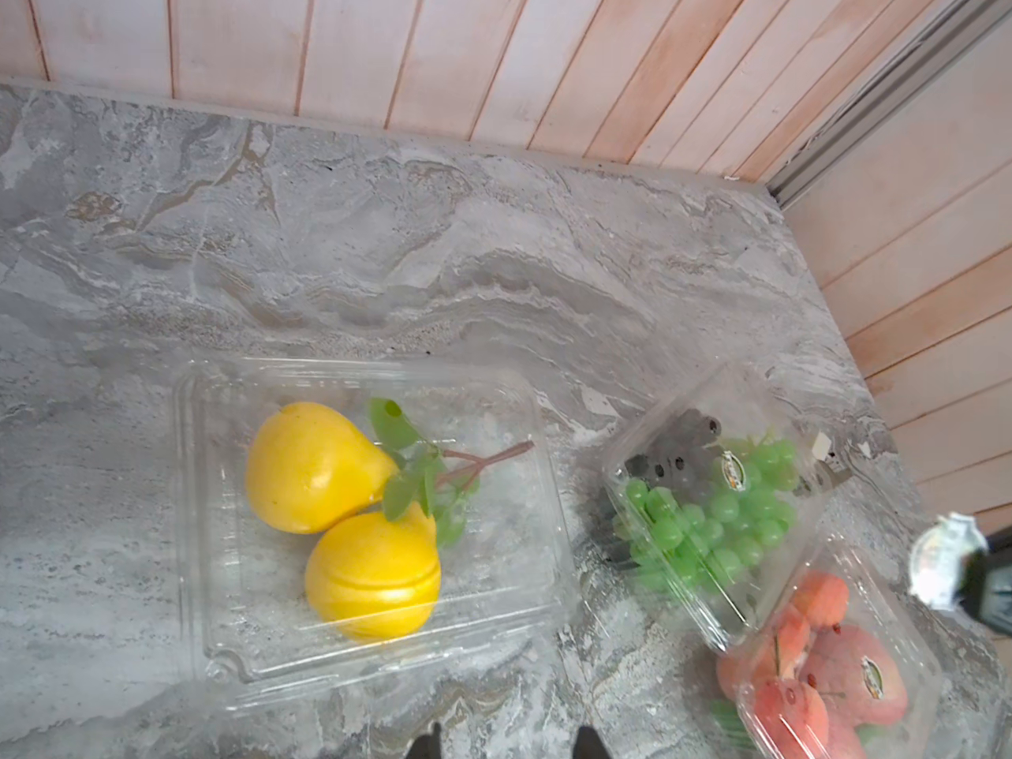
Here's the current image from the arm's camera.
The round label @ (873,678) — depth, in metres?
Around 0.326 m.
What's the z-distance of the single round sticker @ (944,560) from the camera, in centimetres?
Its depth is about 14.4 cm.
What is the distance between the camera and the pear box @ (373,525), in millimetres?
235 mm from the camera.
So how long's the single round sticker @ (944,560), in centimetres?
Looks like 2.5 cm.
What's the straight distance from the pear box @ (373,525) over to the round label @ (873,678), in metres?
~0.316 m
